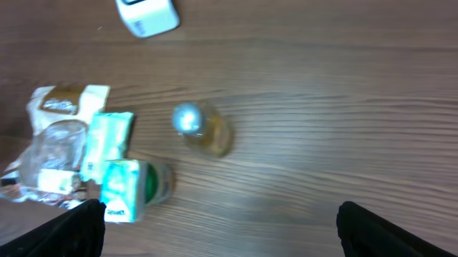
Going by the picture, should the white barcode scanner be shifted left or right to make it less off-centre?
right
To tow the white barcode scanner further from the centre of the photo, which side of it should the rope be tied to, left or right?
left
If the image is revealed gradually from the bottom up, which of the yellow bottle located at (204, 128) or the white barcode scanner appears first?
the yellow bottle
Suppose a laser rangefinder on the camera measures both. Which reflection returns sooner, the white barcode scanner or the yellow bottle located at (204, 128)?
the yellow bottle
